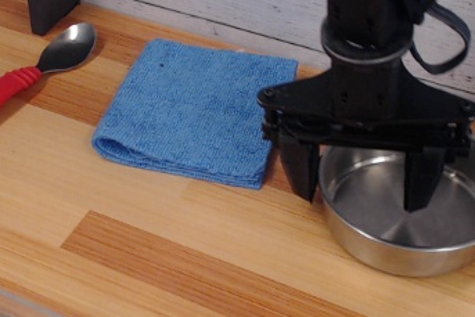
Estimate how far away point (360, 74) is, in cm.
37.2
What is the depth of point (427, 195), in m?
0.421
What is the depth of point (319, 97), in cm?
40.6
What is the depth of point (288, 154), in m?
0.421
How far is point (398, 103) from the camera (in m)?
0.397
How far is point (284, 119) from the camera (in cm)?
41.5
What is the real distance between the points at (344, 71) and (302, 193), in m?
0.091
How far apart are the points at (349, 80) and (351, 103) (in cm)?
1.4
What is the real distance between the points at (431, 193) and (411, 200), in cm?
1.1
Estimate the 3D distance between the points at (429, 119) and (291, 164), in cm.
7.3
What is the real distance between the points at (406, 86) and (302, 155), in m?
0.060
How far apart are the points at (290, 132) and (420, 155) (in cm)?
6.3
